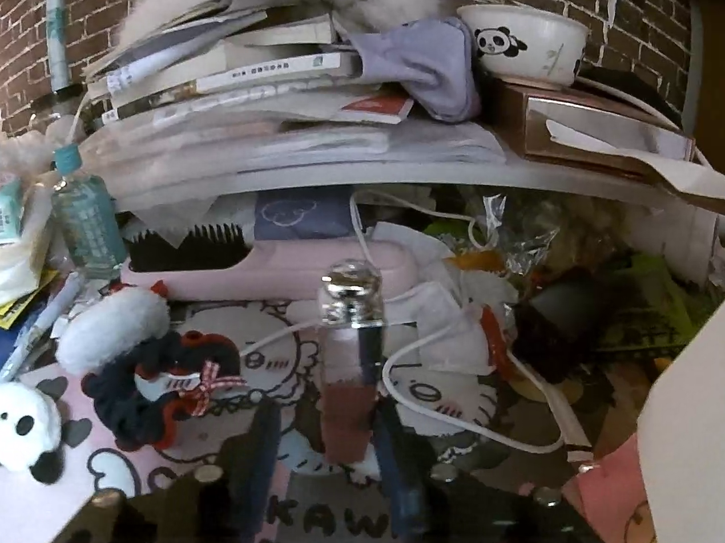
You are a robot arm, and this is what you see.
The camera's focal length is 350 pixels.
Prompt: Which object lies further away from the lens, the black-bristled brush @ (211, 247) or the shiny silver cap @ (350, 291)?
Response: The black-bristled brush

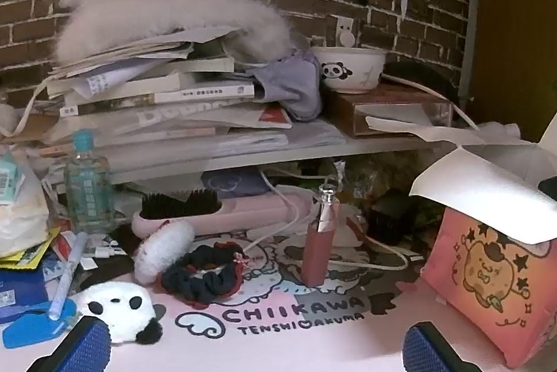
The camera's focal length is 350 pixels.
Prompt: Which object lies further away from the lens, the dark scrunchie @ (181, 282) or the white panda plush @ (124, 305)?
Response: The dark scrunchie

